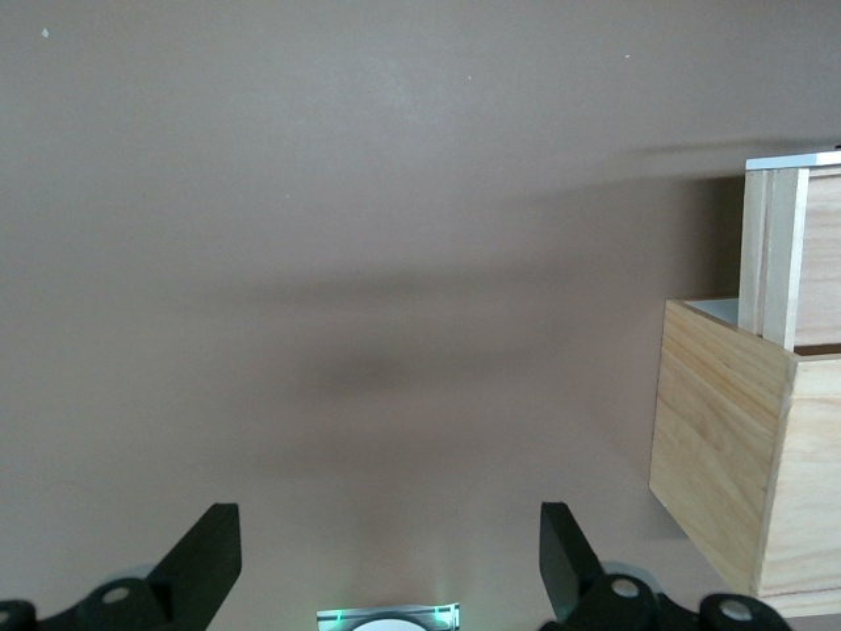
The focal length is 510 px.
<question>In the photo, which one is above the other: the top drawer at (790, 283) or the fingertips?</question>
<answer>The top drawer at (790, 283)</answer>
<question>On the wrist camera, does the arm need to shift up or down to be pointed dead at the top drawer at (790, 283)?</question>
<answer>Up</answer>
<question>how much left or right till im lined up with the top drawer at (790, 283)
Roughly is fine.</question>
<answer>Right by 31 cm</answer>
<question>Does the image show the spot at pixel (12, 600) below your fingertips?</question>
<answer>Yes</answer>
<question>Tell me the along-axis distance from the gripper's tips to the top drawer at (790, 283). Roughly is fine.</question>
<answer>26 cm</answer>
